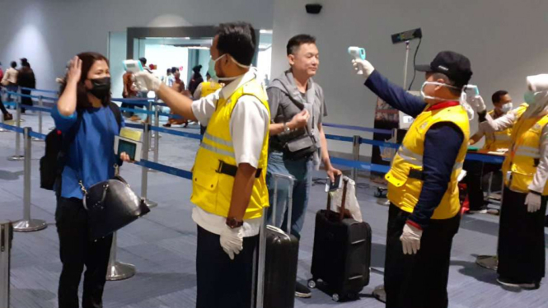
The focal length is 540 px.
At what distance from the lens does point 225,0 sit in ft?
48.9

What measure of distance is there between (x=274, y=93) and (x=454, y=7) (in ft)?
21.0

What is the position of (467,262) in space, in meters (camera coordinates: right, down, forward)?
(1.78, 0.99, 4.96)

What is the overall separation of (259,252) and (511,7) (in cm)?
722

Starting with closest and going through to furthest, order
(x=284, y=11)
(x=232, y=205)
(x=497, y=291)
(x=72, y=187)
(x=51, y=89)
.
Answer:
(x=232, y=205), (x=72, y=187), (x=497, y=291), (x=284, y=11), (x=51, y=89)

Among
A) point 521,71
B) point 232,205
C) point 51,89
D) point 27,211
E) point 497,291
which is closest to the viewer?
point 232,205

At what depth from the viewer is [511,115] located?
524 centimetres

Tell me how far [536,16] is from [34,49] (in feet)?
63.3

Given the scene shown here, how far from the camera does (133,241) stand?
4883mm

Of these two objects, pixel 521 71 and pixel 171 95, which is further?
pixel 521 71

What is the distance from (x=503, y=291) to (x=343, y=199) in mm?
1622

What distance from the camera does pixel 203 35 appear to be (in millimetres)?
15375

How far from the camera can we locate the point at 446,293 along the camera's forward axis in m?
3.03

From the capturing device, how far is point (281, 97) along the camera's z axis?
136 inches

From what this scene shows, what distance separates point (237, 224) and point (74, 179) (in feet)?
3.41

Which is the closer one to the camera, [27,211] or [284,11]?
[27,211]

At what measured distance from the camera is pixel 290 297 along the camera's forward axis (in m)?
2.99

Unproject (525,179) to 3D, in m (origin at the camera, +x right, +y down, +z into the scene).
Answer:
(2.00, 0.21, 4.31)

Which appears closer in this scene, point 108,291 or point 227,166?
point 227,166

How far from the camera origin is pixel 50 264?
13.6 feet

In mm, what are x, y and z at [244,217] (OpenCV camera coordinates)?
(-125, 265, 2273)

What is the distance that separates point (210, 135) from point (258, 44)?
1292 cm

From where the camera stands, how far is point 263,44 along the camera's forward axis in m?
15.9
